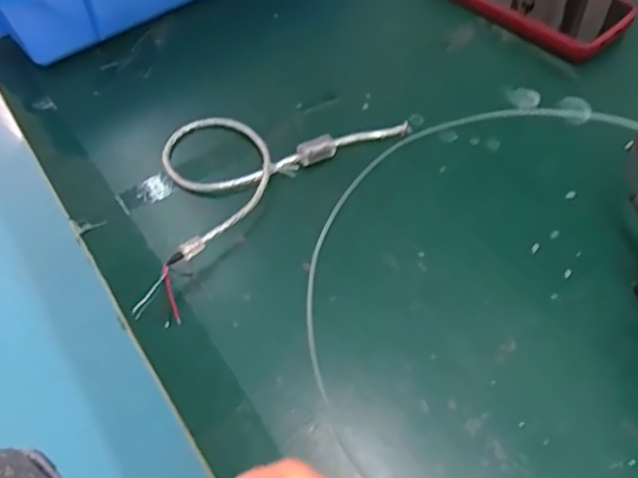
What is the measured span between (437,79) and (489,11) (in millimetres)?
92

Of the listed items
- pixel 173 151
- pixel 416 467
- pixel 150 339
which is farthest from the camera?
pixel 173 151

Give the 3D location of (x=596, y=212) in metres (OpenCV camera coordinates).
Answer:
(0.188, -0.018, 0.396)

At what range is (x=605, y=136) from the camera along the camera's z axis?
1.412 feet

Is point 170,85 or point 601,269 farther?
point 170,85

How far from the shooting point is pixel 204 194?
40.9 cm

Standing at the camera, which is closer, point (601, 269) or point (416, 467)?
point (416, 467)

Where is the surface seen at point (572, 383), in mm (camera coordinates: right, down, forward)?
(145, 83, 332)

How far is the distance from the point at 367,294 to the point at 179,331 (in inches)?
4.71

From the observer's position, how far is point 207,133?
444 mm

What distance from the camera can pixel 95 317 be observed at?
2.157 meters

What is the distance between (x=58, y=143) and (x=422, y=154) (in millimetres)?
302

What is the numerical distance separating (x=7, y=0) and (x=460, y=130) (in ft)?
1.137

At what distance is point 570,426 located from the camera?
31.8 centimetres

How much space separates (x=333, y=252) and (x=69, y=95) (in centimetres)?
26.2

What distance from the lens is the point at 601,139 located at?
16.93 inches

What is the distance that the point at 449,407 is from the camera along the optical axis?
1.069 ft

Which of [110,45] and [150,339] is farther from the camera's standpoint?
[110,45]

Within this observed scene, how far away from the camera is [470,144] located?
439mm

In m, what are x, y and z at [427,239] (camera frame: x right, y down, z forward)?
(0.072, 0.001, 0.387)

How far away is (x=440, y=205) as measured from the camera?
40.4 cm

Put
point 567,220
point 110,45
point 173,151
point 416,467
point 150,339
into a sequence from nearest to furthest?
1. point 416,467
2. point 150,339
3. point 567,220
4. point 173,151
5. point 110,45

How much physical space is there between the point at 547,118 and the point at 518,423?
0.244 meters
